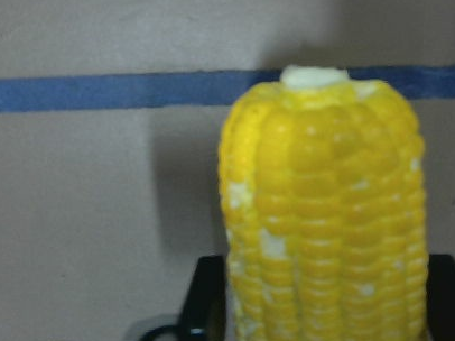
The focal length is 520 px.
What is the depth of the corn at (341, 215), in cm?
11.7
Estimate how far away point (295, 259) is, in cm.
11.1
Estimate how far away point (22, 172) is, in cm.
15.4
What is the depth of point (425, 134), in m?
0.15
